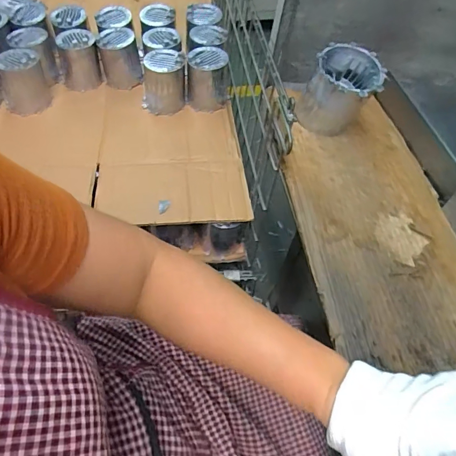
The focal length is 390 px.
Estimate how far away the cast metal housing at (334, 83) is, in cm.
59.4
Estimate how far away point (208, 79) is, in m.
0.832
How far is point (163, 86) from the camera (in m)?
0.819
